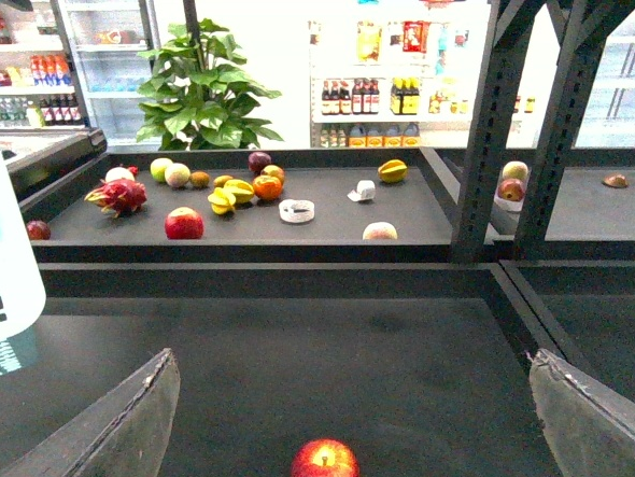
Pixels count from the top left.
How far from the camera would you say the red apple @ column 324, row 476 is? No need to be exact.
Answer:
~0.46 m
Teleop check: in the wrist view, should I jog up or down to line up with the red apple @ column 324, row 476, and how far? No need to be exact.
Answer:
0.36 m down
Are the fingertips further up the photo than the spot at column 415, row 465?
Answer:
yes
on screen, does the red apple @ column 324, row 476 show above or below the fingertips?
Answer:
below
